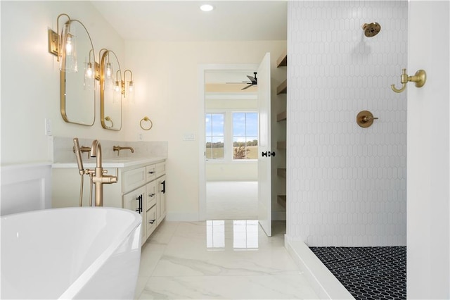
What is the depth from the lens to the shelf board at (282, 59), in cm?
352.7
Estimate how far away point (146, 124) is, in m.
3.949
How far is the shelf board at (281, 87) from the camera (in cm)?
366.5
